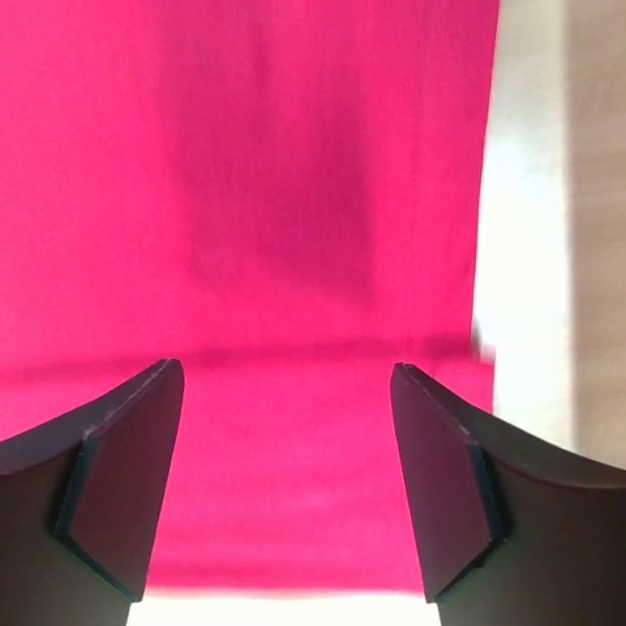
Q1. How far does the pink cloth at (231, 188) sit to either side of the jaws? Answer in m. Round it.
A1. 0.02 metres to the left

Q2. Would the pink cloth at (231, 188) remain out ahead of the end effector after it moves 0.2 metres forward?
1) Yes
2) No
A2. 2)

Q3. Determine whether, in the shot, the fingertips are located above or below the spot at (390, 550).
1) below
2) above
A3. 2)

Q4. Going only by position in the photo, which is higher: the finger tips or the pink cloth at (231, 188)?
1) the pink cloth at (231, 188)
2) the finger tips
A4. 1)

